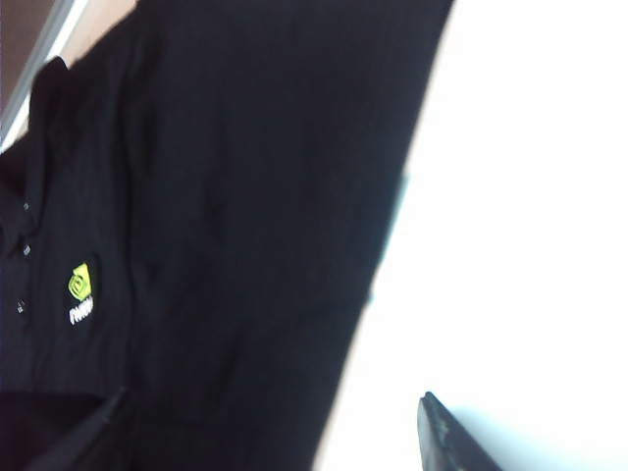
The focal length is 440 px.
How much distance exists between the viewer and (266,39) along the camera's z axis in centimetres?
17.4

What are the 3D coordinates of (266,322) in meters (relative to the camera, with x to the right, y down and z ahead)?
(-0.018, 0.031, 0.154)

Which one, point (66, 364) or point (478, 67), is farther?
point (66, 364)

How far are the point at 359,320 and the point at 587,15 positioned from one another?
9.1 centimetres

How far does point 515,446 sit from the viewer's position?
0.312 feet

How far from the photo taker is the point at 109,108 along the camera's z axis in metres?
0.248

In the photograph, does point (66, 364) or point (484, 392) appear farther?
point (66, 364)

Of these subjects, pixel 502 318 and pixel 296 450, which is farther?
pixel 296 450

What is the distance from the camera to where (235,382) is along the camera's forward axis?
16.1 cm

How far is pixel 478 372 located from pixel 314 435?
0.058m

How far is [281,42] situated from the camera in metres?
0.167

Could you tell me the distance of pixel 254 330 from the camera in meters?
0.158

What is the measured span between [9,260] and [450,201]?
1.381ft

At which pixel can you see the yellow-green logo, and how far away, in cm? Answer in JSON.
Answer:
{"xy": [81, 285], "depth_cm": 27.5}

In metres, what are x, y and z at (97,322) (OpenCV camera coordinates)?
(-0.125, 0.050, 0.252)

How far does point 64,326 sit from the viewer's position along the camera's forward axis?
0.290 meters

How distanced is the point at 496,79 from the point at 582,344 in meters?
0.062

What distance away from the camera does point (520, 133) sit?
0.101m

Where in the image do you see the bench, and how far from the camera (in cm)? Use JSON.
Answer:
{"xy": [520, 216], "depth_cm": 9.9}
